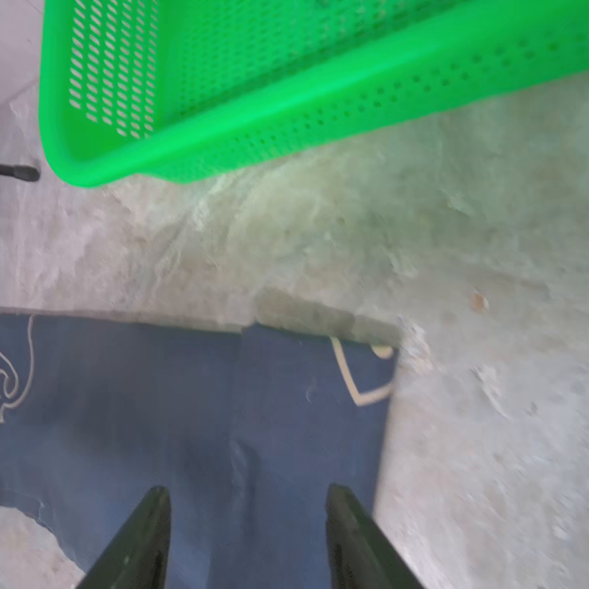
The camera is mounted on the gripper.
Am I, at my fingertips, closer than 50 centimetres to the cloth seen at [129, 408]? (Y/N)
Y.

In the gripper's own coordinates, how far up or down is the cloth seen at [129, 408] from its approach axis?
Down 14.1 centimetres.

